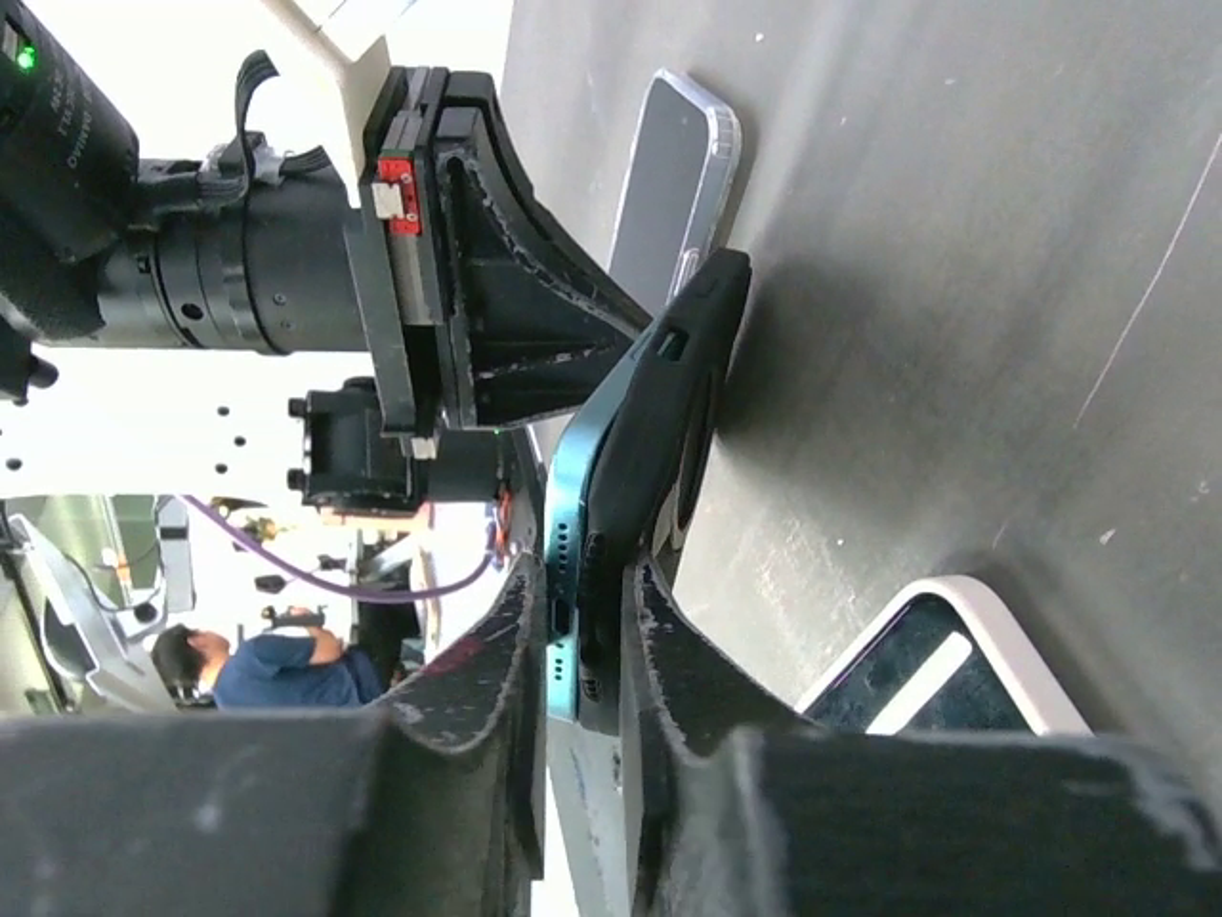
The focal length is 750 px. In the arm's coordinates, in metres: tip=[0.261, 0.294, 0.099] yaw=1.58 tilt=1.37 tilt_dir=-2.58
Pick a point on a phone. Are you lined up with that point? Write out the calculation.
Phone: at (690, 134)
Spot straight below the gripper: (922, 565)
Error right in the picture ≈ -0.083 m
Error up in the picture ≈ 0.153 m
Picture right, in the arm's axes = (cos(yaw), sin(yaw)) = (cos(1.58), sin(1.58)) = (-0.009, 1.000)
Picture up, in the arm's axes = (-sin(yaw), cos(yaw)) = (-1.000, -0.009)
Move = error right · picture right + error up · picture up = -0.083 · (-0.009, 1.000) + 0.153 · (-1.000, -0.009) = (-0.152, -0.084) m
New position = tip + move = (0.261, 0.294) + (-0.152, -0.084) = (0.109, 0.210) m
Length of the move = √((-0.152)² + (-0.084)²) = 0.174 m
Lined up (within 0.02 m)? 0.174 ≥ 0.02, so no
